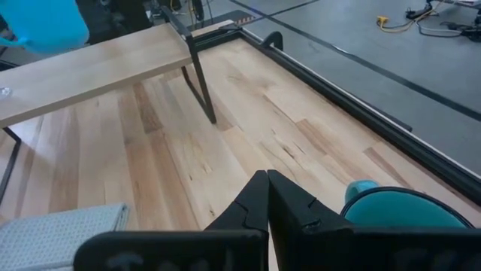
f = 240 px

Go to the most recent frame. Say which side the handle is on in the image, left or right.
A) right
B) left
A
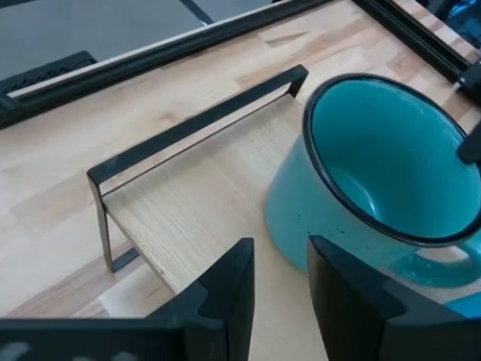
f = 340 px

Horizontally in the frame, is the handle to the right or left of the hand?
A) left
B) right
B
